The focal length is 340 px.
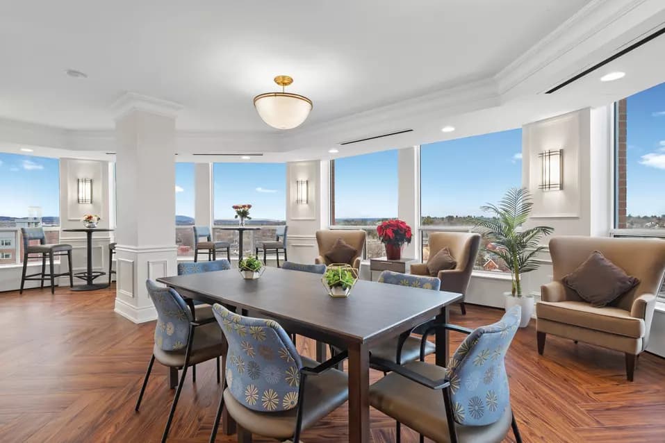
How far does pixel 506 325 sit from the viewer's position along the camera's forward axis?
1.25 metres

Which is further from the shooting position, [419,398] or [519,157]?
[519,157]

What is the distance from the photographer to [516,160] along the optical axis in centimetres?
461

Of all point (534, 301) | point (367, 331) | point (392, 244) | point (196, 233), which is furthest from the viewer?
point (196, 233)

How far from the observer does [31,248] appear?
17.4ft

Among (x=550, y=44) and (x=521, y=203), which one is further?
(x=521, y=203)

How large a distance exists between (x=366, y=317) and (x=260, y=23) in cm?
225

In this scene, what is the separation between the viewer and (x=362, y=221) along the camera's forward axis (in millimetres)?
6422

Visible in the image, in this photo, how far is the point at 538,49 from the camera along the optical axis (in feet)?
9.34

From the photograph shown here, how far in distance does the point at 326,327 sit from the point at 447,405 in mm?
518

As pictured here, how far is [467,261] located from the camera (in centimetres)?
409

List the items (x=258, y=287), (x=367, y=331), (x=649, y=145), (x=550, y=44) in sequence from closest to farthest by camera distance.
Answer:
(x=367, y=331) → (x=258, y=287) → (x=550, y=44) → (x=649, y=145)

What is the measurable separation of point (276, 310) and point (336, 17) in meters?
2.10

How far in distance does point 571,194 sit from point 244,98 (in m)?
3.95

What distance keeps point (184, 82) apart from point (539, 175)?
4214 millimetres

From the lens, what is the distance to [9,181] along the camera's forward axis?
5.87 meters

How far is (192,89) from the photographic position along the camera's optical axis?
3.75 m

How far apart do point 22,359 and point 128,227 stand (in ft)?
5.41

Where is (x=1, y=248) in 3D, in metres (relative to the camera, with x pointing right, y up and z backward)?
(-5.67, -0.47, -5.75)

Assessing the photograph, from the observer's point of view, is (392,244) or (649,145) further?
(392,244)

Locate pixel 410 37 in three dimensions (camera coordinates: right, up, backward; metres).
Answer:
(0.63, 1.48, -2.71)

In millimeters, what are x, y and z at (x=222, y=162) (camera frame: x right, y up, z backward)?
(-2290, 1217, -6961)

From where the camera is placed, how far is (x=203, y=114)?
4.69m
